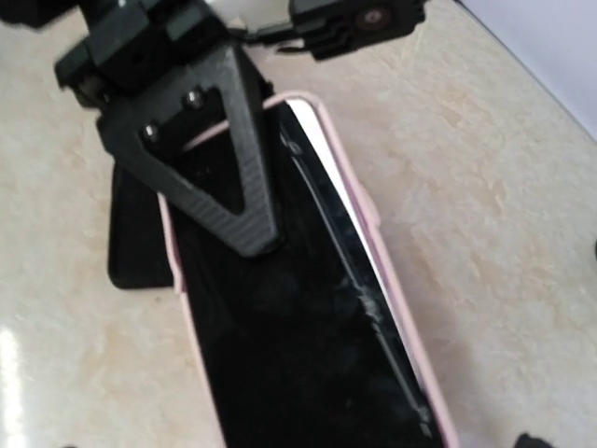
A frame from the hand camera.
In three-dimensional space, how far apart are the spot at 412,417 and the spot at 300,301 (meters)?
0.051 meters
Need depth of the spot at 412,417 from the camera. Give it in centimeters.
13.2 centimeters
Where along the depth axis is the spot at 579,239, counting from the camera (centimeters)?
43.0 centimeters
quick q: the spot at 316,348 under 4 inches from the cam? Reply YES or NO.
NO
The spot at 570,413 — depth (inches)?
12.5 inches
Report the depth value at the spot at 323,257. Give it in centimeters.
15.6 centimeters
